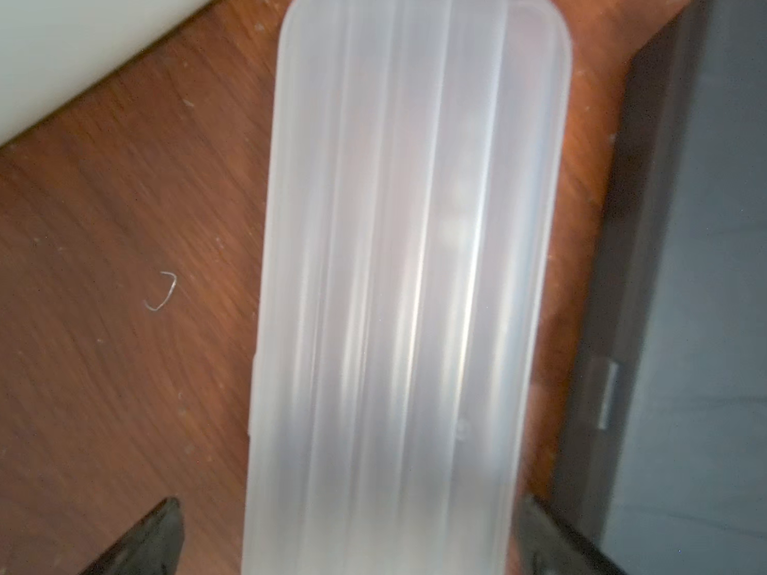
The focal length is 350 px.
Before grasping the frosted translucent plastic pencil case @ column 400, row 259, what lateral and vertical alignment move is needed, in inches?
right: 0.6 in; up: 2.0 in
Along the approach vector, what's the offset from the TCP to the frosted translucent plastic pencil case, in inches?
1.6 in
